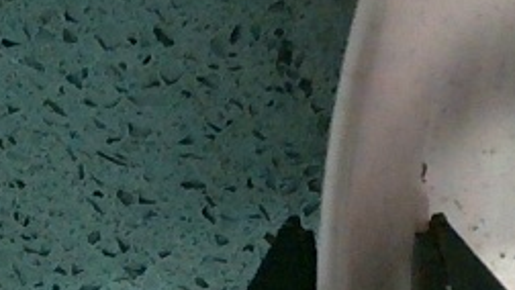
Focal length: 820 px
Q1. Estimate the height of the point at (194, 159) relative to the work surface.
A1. 0.0 inches

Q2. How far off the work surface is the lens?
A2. 4.1 inches

